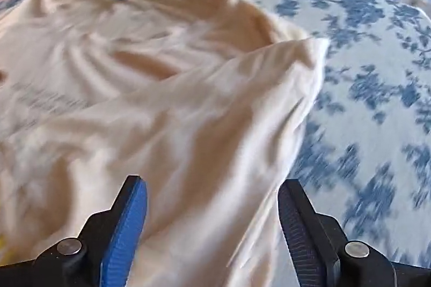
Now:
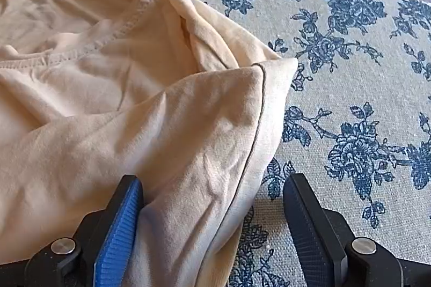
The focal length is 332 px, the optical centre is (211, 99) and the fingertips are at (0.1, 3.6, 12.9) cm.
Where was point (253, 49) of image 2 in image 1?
[301, 34]
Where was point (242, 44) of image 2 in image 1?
[296, 32]
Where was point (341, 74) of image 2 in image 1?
[355, 50]
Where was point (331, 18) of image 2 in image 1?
[347, 19]
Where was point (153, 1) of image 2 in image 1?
[234, 9]
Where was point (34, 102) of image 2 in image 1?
[165, 64]
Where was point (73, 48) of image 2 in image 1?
[182, 36]
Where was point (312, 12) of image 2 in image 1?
[334, 16]
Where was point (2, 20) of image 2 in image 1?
[113, 20]
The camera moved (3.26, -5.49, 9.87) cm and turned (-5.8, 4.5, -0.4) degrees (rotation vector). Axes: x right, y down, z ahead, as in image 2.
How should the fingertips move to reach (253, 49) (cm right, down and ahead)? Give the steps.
Same point in image 1: (301, 34)
Lens distortion: small
With the camera's turn undone = (301, 34) rotated by (5.8, -4.5, 0.4) degrees = (276, 0)
Shift in y = 0 − 49 = -49 px
Pixels from centre = 0 − 99 = -99 px
Depth = (focal length × move down − pixels from centre × move ahead) / shift = (332 × (-5.49) − (-99) × 9.87) / (-49) = (-1822.68 − (-977.13)) / (-49) = -845.55 / (-49) = 17.3 cm
Right of the camera = (x − centre x) × depth / focal length = (253 − 211) × 17.3 / 332 = 2.2 cm
Down from the camera = (y − centre y) × depth / focal length = (49 − 99) × 17.3 / 332 = -2.6 cm
Offset = (right, down, depth) − fingertips = (2.2, -2.6, 17.3) − (0.1, 3.6, 12.9) = (2.1, -6.2, 4.4) cm
Between the fingers? no
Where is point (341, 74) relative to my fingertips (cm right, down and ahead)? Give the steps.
Same point in image 1: (355, 50)
Lens distortion: too large to triangulate
Depth ≈ 16.7 cm
Right of the camera ≈ 6.9 cm
Down from the camera ≈ -1.3 cm
Offset = (right, down, depth) − fingertips = (6.9, -1.3, 16.7) − (0.1, 3.6, 12.9) = (6.8, -4.9, 3.8) cm
Between the fingers? no
